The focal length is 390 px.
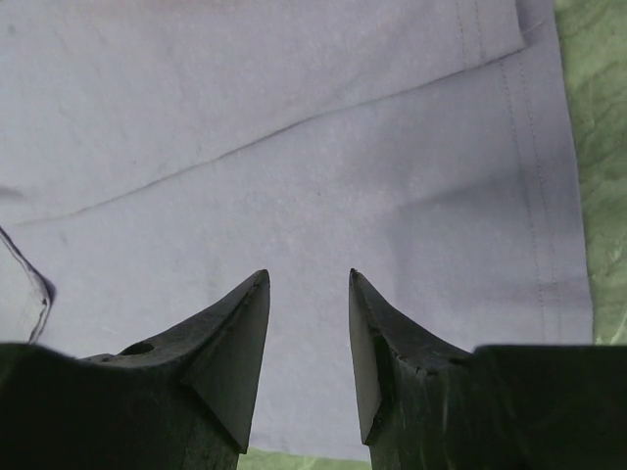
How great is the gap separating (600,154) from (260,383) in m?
0.24

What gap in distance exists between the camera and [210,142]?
0.21m

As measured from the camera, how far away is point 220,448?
8.3cm

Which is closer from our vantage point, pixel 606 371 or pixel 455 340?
pixel 606 371

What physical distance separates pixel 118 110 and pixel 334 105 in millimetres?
138

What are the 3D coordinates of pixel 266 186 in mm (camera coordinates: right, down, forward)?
(-29, -25, 209)

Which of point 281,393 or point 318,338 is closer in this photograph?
point 318,338

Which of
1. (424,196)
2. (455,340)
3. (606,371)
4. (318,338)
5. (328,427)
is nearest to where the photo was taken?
(606,371)

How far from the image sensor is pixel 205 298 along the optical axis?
0.847 ft

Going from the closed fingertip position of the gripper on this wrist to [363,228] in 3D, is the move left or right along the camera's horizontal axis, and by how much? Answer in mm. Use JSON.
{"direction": "right", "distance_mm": 27}

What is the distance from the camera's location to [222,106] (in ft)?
0.66

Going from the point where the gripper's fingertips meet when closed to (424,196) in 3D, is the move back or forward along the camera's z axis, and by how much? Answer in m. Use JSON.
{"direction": "forward", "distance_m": 0.030}

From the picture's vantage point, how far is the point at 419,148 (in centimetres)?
17.3

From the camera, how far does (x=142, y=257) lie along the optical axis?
26.6 centimetres

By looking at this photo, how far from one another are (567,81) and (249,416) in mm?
163

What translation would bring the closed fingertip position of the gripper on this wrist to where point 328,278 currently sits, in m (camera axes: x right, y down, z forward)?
(0.010, 0.007, 0.067)

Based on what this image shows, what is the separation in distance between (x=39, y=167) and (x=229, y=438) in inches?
10.82

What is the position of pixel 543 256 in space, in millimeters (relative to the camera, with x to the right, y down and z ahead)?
(99, 10, 170)

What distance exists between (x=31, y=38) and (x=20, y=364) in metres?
0.28

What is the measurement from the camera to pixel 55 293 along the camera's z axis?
32.4 centimetres

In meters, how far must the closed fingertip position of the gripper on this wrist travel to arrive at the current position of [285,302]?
0.09

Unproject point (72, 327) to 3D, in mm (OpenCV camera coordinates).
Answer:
(-218, 83, 334)

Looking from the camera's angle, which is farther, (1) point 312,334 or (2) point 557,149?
(1) point 312,334

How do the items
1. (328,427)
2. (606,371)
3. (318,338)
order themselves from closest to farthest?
(606,371), (318,338), (328,427)

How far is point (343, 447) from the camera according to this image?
261mm

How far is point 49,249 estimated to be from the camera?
0.30 meters

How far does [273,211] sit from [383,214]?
0.06 meters
